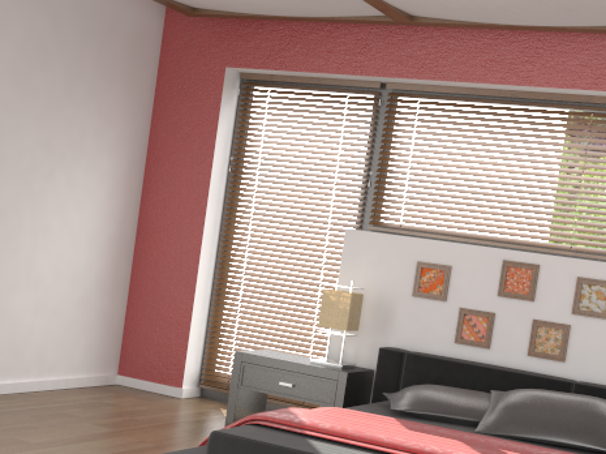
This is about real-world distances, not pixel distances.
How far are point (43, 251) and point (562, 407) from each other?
3059mm

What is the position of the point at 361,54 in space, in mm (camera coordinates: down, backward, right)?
(-1009, -6922, 341)

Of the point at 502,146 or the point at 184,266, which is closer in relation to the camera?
the point at 502,146

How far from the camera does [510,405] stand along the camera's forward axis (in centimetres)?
551

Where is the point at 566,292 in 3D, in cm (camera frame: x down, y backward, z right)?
(35, -621, 140)

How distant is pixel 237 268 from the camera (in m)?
7.36

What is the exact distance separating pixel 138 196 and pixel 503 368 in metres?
2.68

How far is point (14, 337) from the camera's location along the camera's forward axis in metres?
6.49

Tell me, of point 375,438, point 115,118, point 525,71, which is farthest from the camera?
point 115,118

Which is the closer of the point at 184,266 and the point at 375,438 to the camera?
the point at 375,438

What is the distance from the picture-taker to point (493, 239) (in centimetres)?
668

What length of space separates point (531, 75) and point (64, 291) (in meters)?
2.96

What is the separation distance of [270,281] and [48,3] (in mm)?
2148

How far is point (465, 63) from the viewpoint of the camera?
6649 mm

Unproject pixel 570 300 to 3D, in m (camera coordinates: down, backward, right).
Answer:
(0.39, -6.20, 1.42)

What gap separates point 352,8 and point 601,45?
4.39ft

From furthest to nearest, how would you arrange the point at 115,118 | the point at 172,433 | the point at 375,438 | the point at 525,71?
the point at 115,118, the point at 525,71, the point at 172,433, the point at 375,438

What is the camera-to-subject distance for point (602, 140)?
649 cm

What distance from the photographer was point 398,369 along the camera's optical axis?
6.37m

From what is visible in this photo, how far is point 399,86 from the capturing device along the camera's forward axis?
6976mm

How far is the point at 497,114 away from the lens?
22.1 feet

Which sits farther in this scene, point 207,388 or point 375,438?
point 207,388

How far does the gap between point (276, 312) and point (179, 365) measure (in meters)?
0.72
